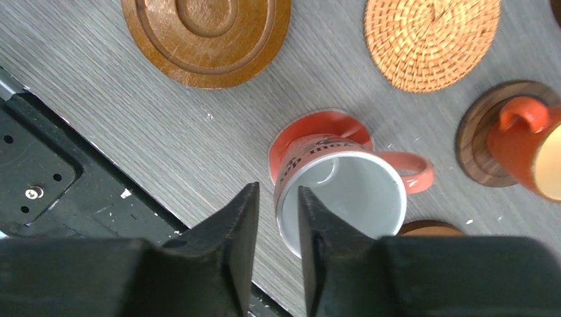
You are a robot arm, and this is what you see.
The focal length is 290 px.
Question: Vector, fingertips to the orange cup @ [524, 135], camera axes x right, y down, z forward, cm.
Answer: (16.3, -3.3, 3.7)

